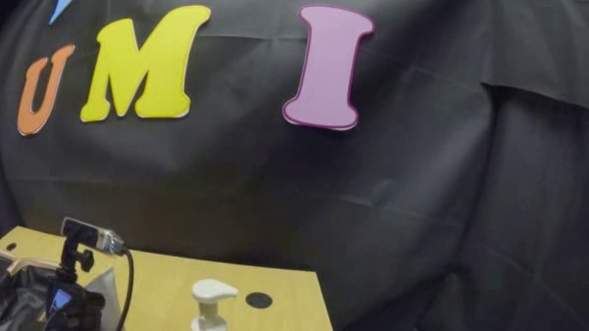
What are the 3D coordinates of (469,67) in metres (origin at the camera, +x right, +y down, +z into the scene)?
(0.469, -0.348, 0.732)

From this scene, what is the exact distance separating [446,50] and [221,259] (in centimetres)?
86.0

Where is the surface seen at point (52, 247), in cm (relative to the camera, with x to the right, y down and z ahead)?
(-70.2, 20.1, 65.6)

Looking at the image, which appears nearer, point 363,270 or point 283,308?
point 283,308

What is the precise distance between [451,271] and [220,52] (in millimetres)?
913

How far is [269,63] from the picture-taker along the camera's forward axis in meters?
0.65

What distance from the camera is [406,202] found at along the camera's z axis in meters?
0.74

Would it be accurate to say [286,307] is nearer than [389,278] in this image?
Yes

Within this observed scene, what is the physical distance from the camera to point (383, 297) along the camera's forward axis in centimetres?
76.7

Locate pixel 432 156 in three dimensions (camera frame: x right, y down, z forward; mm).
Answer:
(350, -42, 743)

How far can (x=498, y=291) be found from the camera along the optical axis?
0.60 metres

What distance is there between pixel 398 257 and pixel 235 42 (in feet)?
2.39

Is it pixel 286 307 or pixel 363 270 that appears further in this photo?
pixel 363 270

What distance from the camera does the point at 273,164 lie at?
68.6 cm

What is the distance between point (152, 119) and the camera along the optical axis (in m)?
0.67

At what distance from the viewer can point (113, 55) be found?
0.65 metres

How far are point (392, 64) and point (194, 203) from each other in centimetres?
59.8

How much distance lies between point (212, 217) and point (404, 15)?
29.59 inches

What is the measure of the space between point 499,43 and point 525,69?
0.479 ft

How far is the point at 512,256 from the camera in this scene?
597mm

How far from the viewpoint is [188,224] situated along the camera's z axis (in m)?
0.71
